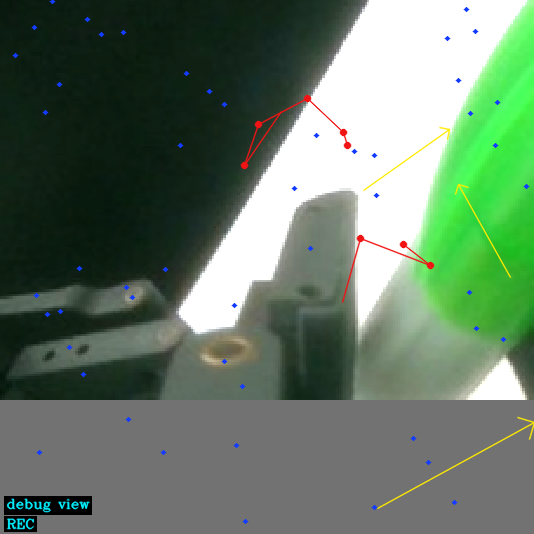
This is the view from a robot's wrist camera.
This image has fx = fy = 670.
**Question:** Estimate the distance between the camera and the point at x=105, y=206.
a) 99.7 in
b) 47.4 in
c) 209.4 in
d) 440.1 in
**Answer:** b

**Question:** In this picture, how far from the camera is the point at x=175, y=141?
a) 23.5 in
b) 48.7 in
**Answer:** b

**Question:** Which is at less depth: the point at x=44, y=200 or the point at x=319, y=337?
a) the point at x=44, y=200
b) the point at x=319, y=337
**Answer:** b

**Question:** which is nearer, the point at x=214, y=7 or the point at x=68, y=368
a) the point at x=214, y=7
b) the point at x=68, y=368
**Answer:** b

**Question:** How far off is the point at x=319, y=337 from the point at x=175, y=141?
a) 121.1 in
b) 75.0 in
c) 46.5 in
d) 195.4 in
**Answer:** c

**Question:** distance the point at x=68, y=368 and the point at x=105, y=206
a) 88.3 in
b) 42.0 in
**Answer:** b

